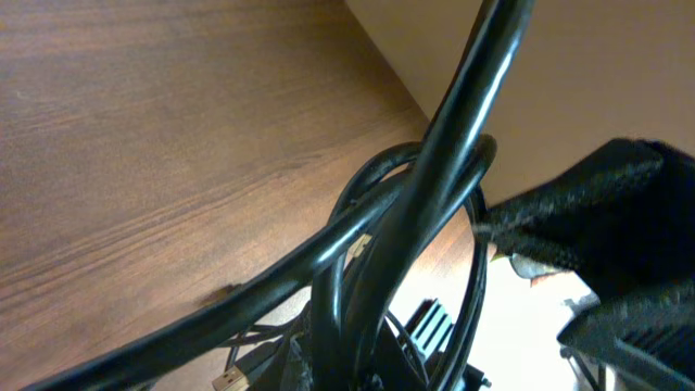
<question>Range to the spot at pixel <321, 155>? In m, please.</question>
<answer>0.629 m.</answer>
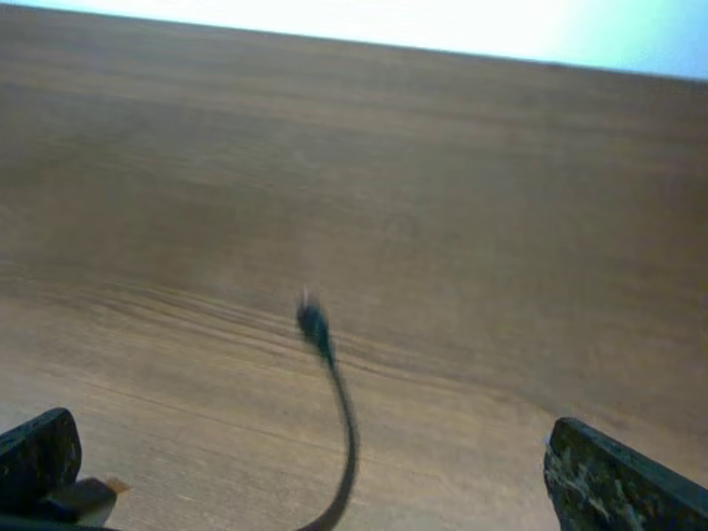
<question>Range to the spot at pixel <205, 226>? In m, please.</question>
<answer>0.490 m.</answer>
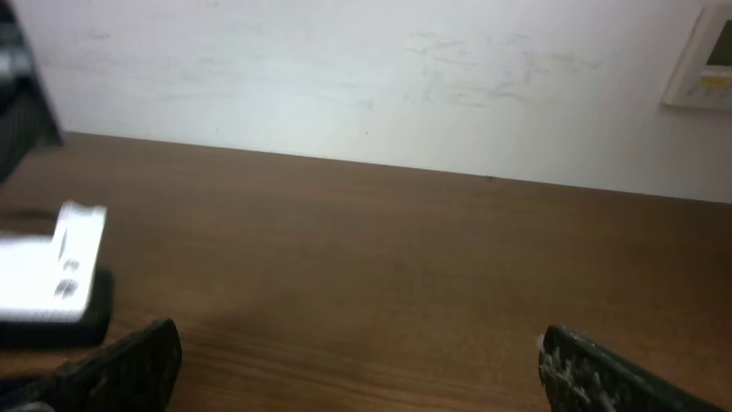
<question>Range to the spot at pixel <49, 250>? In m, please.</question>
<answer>0.185 m.</answer>
